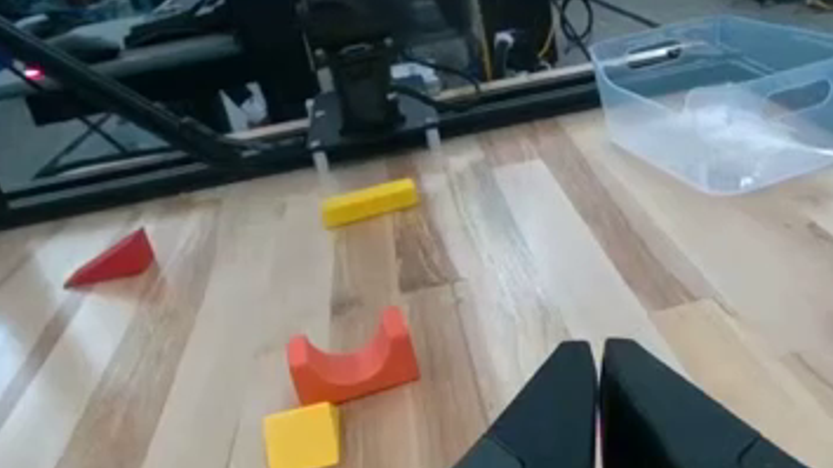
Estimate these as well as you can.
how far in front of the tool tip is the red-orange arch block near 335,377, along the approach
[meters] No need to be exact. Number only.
0.24
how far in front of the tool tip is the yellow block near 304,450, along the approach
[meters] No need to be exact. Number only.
0.20
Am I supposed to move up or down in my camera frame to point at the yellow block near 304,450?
down
